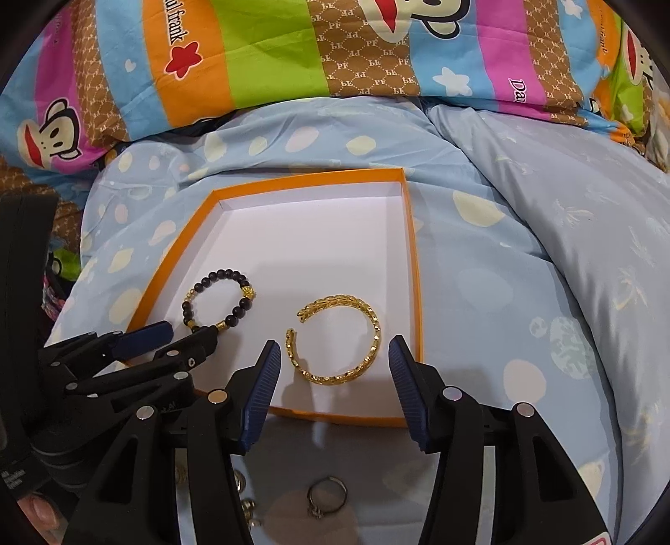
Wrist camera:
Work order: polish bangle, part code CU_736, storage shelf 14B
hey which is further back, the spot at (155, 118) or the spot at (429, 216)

the spot at (155, 118)

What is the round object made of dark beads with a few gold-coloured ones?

It is a beaded bracelet.

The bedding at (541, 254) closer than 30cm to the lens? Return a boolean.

true

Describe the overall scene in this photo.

Black gripper fingers reach over a shallow white container with an orange rim, which holds a dark beaded bracelet and a gold-coloured open bangle. The container rests on pale blue fabric with spots, and a ring lies on the fabric nearby. Brightly striped fabric with cartoon monkey faces is bunched up behind it.

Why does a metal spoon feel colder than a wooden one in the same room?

Metal conducts heat away from your hand faster than wood does.

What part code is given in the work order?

CU_736

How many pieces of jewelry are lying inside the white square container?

Two

